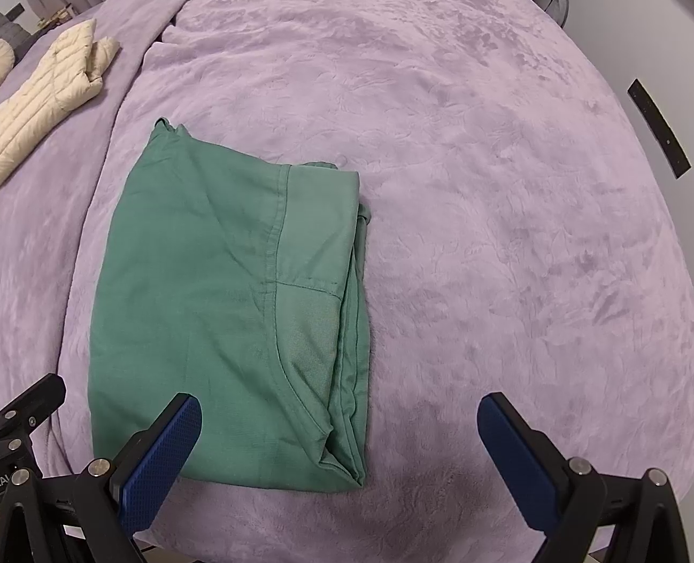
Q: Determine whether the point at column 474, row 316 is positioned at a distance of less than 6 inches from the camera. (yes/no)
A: No.
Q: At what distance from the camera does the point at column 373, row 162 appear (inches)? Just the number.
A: 13.1
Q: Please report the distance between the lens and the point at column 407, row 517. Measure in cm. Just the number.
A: 21.3
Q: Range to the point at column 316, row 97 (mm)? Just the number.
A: 364
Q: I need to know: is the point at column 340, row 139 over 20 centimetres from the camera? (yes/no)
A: Yes.
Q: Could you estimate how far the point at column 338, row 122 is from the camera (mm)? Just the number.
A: 351
